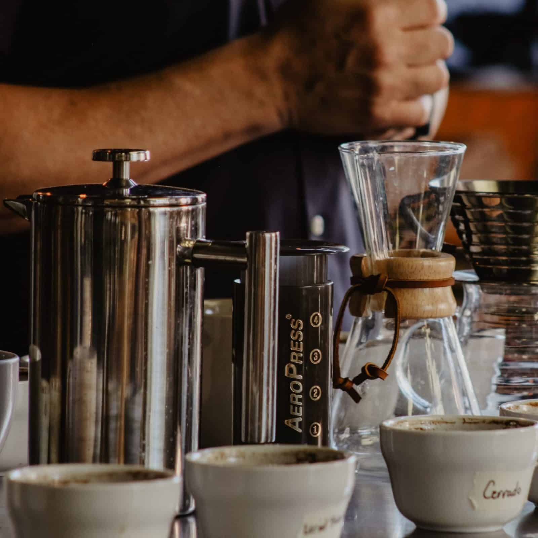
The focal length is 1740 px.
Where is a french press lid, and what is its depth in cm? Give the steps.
Pixel: (120, 186)
Edges: (36, 191), (206, 196)
Span in pixels = sqrt((206 - 36)^2 + (196 - 191)^2) = 170 px
True span ≈ 9.4 cm
Depth = focal length * true span / span in pixels = 1740 * 9.4 / 170 = 96.2 cm
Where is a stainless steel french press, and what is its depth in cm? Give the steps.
Pixel: (134, 320)
Edges: (121, 149), (182, 510)
Span in pixels = sqrt((182 - 121)^2 + (510 - 149)^2) = 366 px
True span ≈ 20.2 cm
Depth = focal length * true span / span in pixels = 1740 * 20.2 / 366 = 96.0 cm
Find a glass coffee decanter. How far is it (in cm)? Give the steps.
Pixel: (419, 313)
Edges: (385, 470), (409, 141)
Span in pixels = sqrt((409 - 385)^2 + (470 - 141)^2) = 330 px
True span ≈ 21.4 cm
Depth = focal length * true span / span in pixels = 1740 * 21.4 / 330 = 112.8 cm
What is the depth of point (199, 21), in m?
1.549
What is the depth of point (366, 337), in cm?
114.5
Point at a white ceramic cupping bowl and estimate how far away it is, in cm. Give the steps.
Pixel: (460, 468)
Edges: (387, 467), (531, 470)
Span in pixels = sqrt((531 - 387)^2 + (470 - 467)^2) = 144 px
True span ≈ 7.9 cm
Depth = focal length * true span / span in pixels = 1740 * 7.9 / 144 = 95.5 cm
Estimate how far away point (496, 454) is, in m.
0.949
